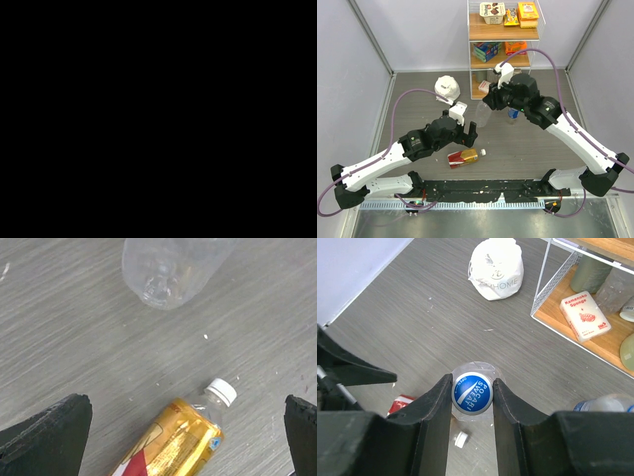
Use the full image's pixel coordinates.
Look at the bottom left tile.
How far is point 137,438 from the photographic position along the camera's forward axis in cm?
36.9

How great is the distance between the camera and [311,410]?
11.5cm

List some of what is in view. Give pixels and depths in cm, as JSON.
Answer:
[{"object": "small round white plastic cap", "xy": [220, 391], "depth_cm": 33.9}]

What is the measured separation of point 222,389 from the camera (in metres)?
0.339

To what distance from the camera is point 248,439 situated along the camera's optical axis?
37.6 cm

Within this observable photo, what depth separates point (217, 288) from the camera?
406mm

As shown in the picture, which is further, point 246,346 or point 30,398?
point 246,346

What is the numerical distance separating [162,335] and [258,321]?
11.9 cm

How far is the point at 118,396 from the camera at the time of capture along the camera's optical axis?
377 mm

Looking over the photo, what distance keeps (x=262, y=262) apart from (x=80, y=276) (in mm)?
225

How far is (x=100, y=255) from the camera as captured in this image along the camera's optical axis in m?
0.405

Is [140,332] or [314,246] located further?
[314,246]

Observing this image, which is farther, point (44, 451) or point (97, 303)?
point (97, 303)

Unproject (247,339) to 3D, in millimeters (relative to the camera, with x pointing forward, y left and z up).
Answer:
(397, -108, 21)

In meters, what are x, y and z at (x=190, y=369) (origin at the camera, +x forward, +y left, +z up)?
(0.387, -0.038, -0.014)

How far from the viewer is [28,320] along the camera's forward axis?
38.7cm

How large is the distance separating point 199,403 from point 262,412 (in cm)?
8.4

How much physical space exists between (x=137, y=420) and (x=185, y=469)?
88mm
